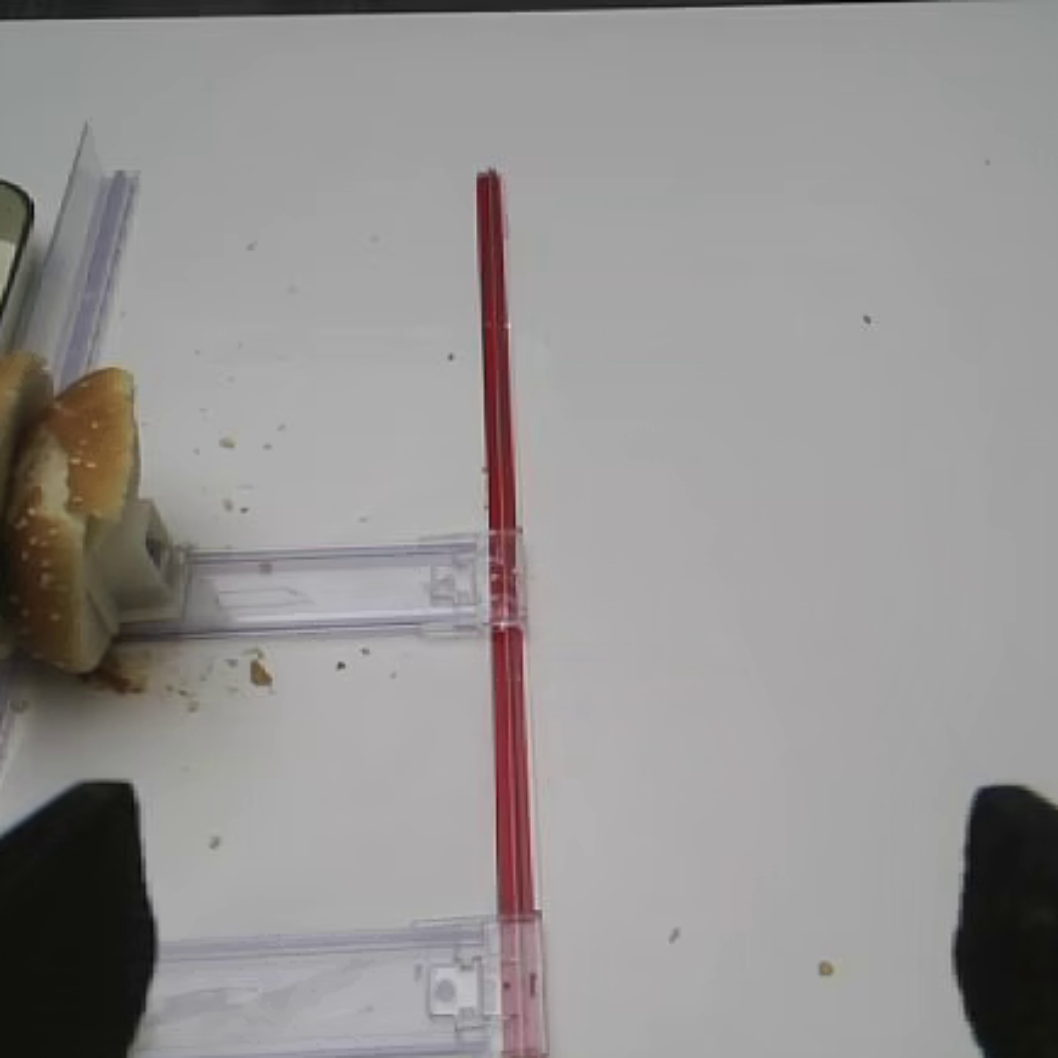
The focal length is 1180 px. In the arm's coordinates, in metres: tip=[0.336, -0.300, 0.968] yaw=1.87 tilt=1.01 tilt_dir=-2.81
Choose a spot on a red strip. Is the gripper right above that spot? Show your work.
Red strip: at (497, 611)
Spot straight below the gripper: below the image
Error right in the image: about -0.027 m
Error up in the image: about 0.174 m
Image right, in the arm's axes = (cos(yaw), sin(yaw)) = (cos(1.87), sin(1.87)) = (-0.295, 0.956)
Image up, in the arm's axes = (-sin(yaw), cos(yaw)) = (-0.956, -0.295)
Move = error right * image right + error up * image up = -0.027 * (-0.295, 0.956) + 0.174 * (-0.956, -0.295) = (-0.158, -0.077) m
Target = tip + move = (0.336, -0.300) + (-0.158, -0.077) = (0.178, -0.377) m
Distance to move = sqrt((-0.158)^2 + (-0.077)^2) = 0.176 m
Lined up (within 0.02 m)? 0.176 >= 0.02, so no
